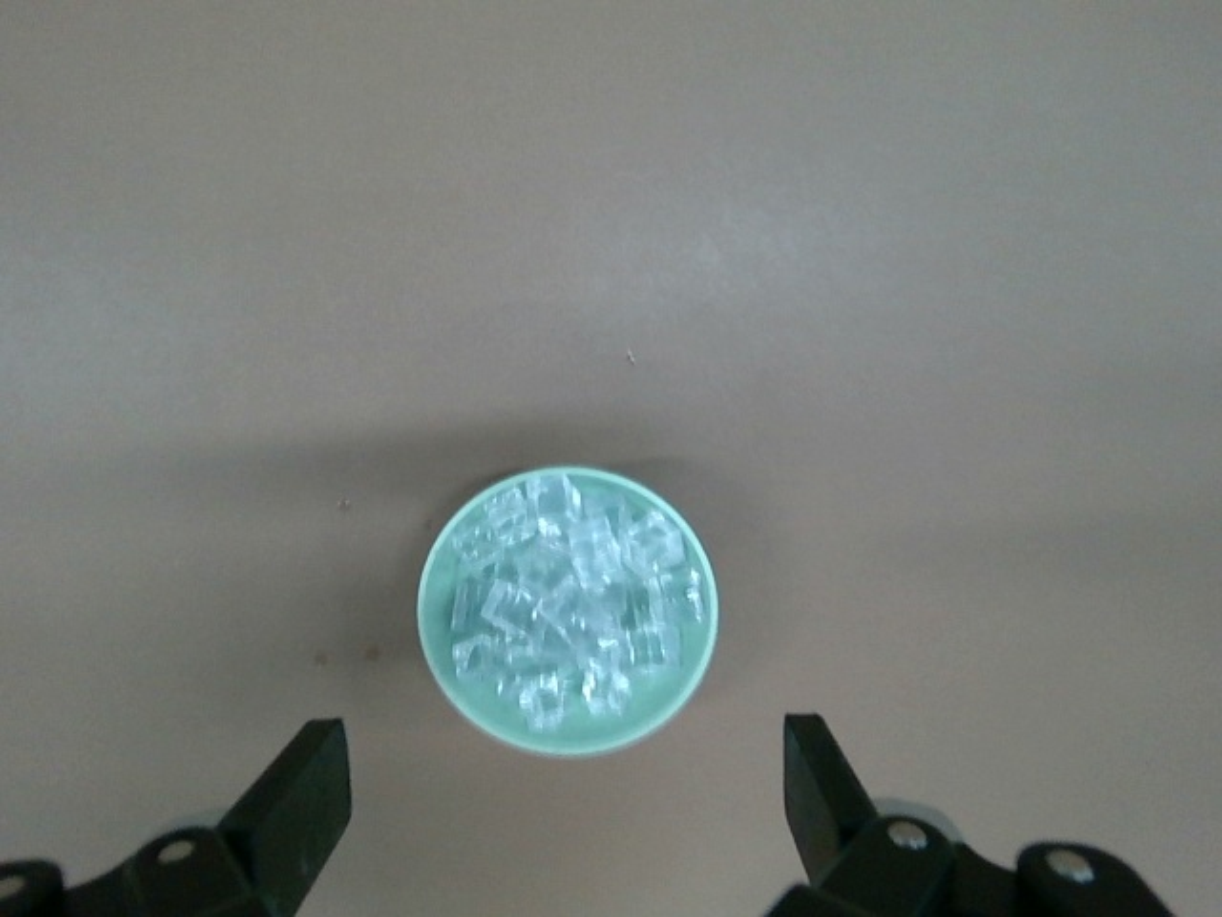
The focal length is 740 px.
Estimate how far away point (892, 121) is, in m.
0.350
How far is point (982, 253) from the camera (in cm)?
36.0
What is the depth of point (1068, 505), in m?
0.380
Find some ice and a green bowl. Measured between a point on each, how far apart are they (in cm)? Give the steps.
Ice: at (554, 497), depth ~ 33.3 cm
Green bowl: at (659, 698), depth ~ 34.4 cm
Offset across the image ~ 10.5 cm
Depth offset = 34.4 - 33.3 = 1.1 cm
Distance = sqrt(offset across the image**2 + depth offset**2) = sqrt(10.5**2 + 1.1**2) = 10.6 cm
